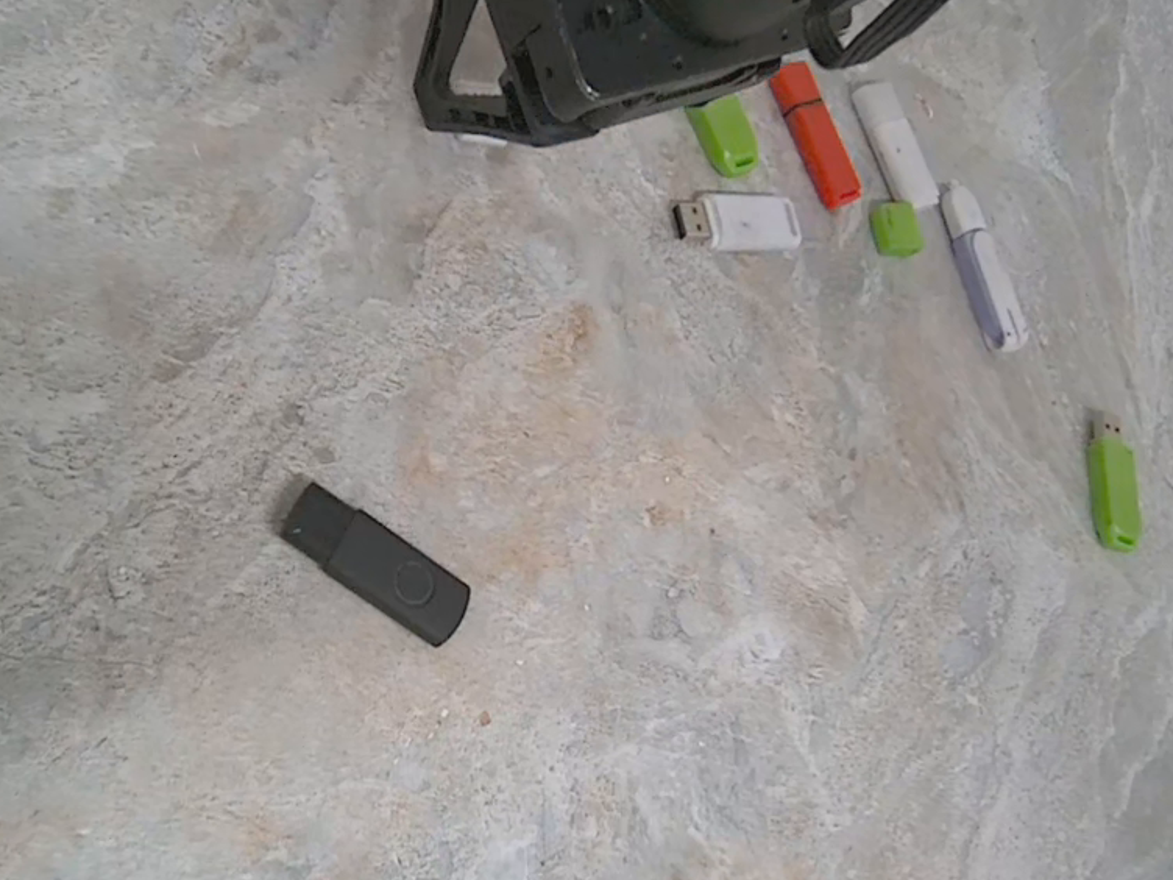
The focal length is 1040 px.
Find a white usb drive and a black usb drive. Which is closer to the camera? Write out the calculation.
White usb drive: pixel (746, 225), depth ≈ 36.6 cm
Black usb drive: pixel (392, 576), depth ≈ 27.3 cm
Compare the depths: 27.3 < 36.6
Closer to the camera: black usb drive
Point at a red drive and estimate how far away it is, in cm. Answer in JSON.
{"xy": [839, 173], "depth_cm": 39.4}
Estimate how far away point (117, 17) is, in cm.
28.2
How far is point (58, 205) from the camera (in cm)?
26.2
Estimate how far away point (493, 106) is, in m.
0.304
